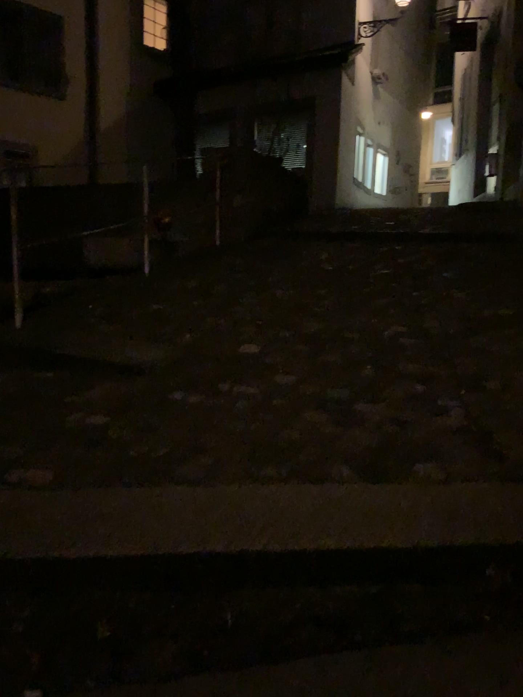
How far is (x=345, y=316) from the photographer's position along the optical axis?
3189 millimetres

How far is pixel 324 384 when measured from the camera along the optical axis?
92.7 inches

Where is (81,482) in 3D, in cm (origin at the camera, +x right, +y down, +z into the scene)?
(-49, 39, 160)

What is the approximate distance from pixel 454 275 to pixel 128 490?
124 inches

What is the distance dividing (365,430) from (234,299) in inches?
65.1

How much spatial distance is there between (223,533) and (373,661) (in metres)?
0.44

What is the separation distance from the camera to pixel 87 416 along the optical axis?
2061 millimetres

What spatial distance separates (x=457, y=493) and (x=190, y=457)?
0.78 metres

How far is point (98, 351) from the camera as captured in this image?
8.89 ft

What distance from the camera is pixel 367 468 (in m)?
1.75

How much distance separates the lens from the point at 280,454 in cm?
181

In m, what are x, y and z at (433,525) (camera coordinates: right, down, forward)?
(0.44, 0.47, 1.48)

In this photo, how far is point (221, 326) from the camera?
3004 millimetres

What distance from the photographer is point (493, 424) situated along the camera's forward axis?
2.03 meters

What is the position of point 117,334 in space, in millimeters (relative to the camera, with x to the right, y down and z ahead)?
(-719, -30, 2906)

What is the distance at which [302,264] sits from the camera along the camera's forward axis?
14.3 feet

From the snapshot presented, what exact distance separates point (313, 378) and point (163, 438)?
2.49 ft

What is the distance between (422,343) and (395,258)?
6.30 ft
